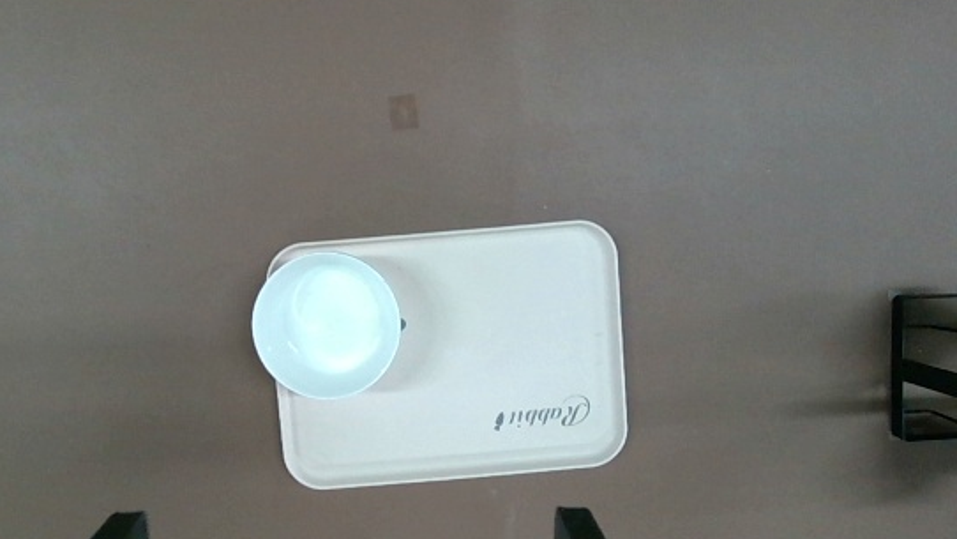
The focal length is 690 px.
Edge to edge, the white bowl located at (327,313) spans 12.0 centimeters.
